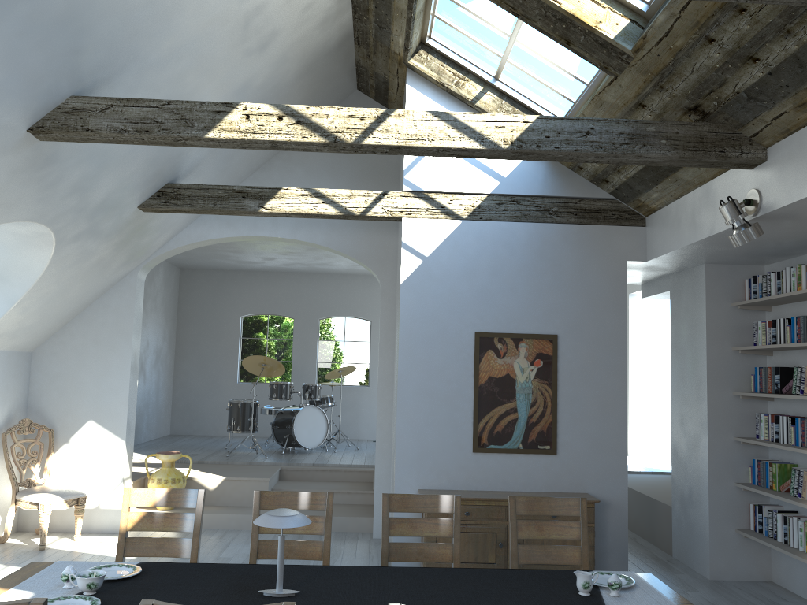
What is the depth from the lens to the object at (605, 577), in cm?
333.2
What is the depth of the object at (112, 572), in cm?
322.9
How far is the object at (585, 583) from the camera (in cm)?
315.2
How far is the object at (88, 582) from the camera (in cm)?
296.0
